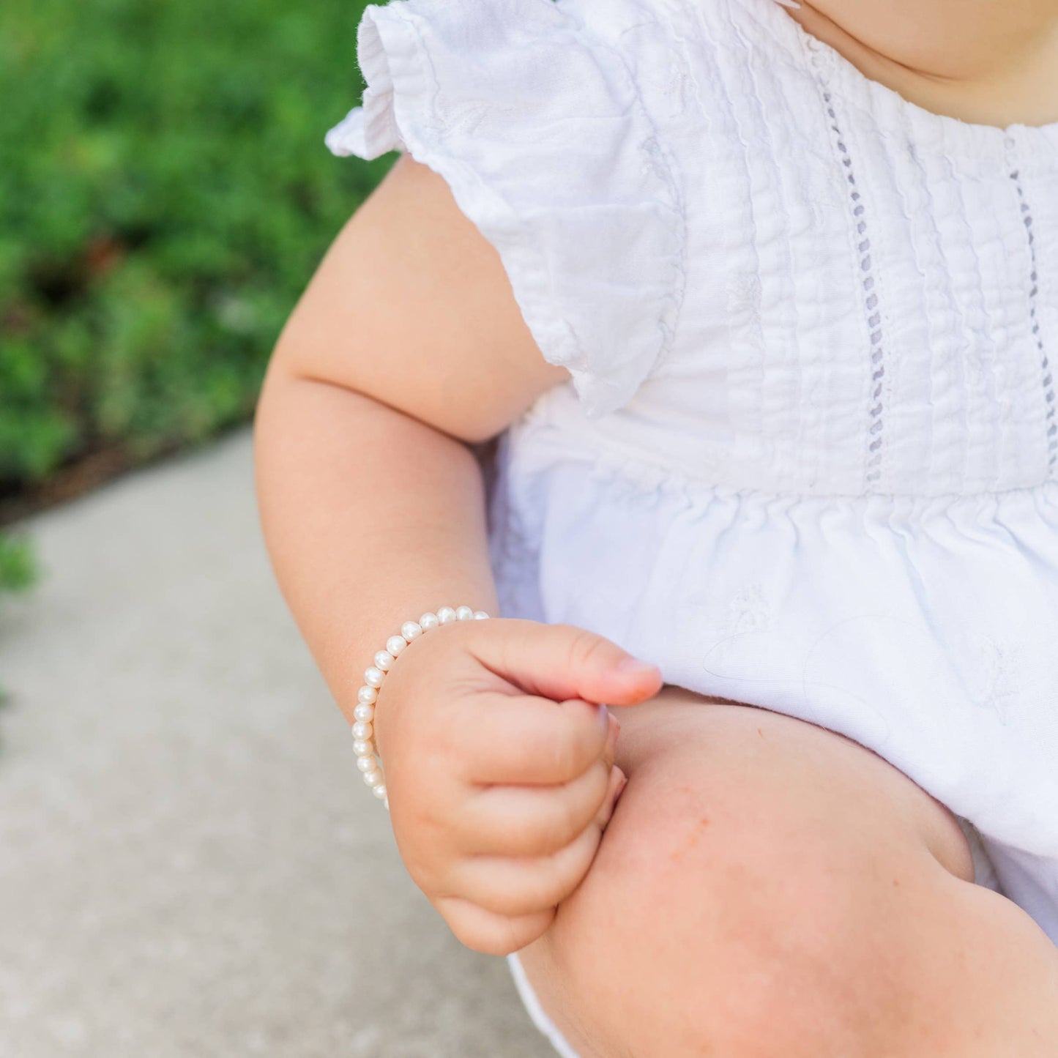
Measured in 3D, the distance from the pearl bracelet at (x=375, y=680) to the surface at (x=705, y=238) is 9.9 centimetres.
From where the picture was taken, the pearl bracelet at (x=375, y=680) is about 34.7 centimetres away.
A string stretched from the surface at (x=718, y=592) to the surface at (x=392, y=34) would measure 11.8 centimetres.
The surface at (x=977, y=824) is at a depth of 35.5 centimetres.
Seen from the camera, the surface at (x=718, y=592) lies at a depth of 37.0 centimetres.
The camera depth at the surface at (x=392, y=34) is 33.8 centimetres.
